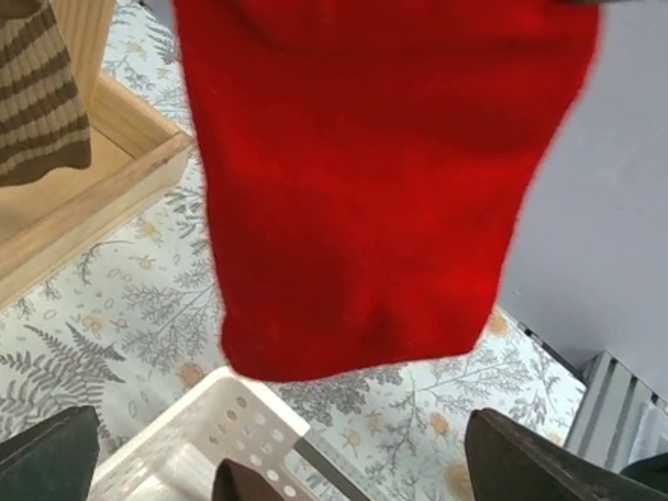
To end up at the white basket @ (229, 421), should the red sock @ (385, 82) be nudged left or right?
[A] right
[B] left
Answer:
[B] left
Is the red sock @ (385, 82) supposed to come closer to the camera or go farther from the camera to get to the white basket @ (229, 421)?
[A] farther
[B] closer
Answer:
[A] farther
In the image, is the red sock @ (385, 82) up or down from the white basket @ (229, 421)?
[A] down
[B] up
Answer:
[B] up
